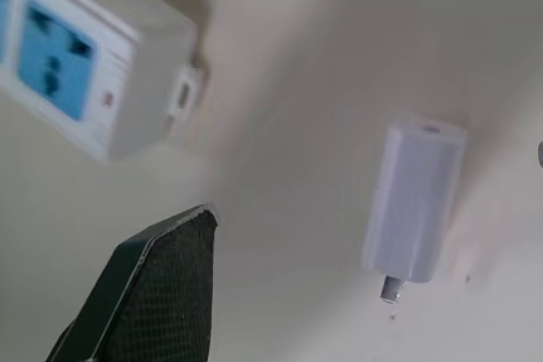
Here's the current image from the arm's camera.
Q: wondering how long the charger at (418, 178) is
A. 1.6 cm
B. 3.3 cm
C. 7.0 cm
D. 0.7 cm
A: C
Q: Does the charger at (418, 178) fit in 6 cm of space side to side?
A. No
B. Yes
A: B
